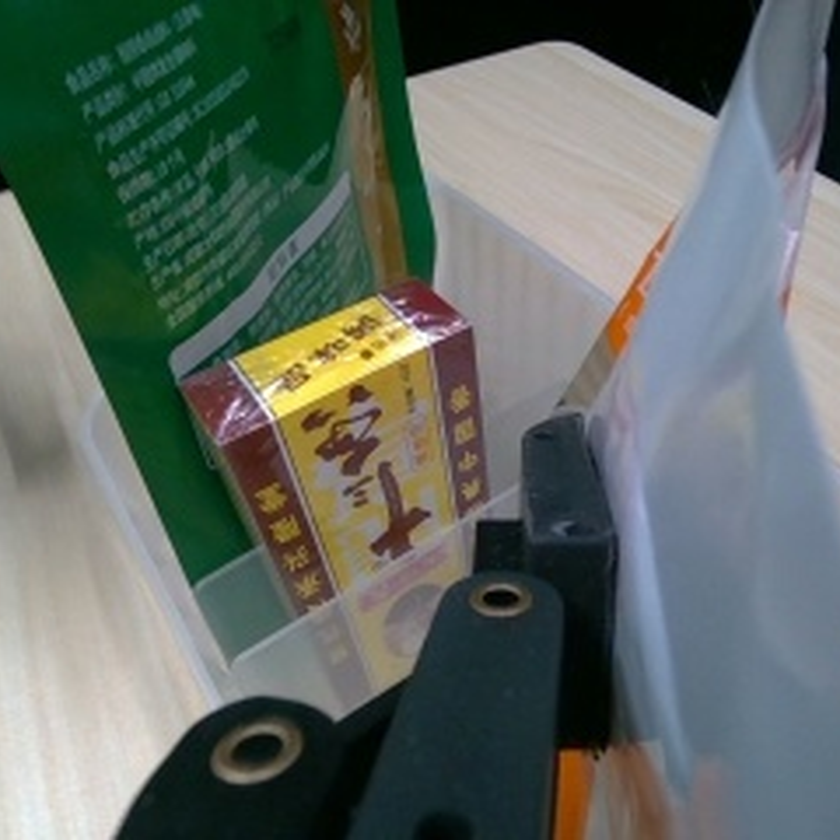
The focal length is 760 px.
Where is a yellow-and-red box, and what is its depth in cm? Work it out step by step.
Position in the image: (337, 411)
Edges: (237, 499), (476, 384)
Apparent size = √((476 - 237)² + (499 - 384)²) = 265 px
Physical size ≈ 5.7 cm
Depth = focal length · physical size / apparent size = 760 · 5.7 / 265 = 16.3 cm
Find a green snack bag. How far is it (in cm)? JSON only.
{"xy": [194, 124], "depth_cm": 13.2}
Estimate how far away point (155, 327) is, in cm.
13.9
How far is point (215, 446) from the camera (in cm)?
14.3
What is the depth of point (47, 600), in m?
0.265
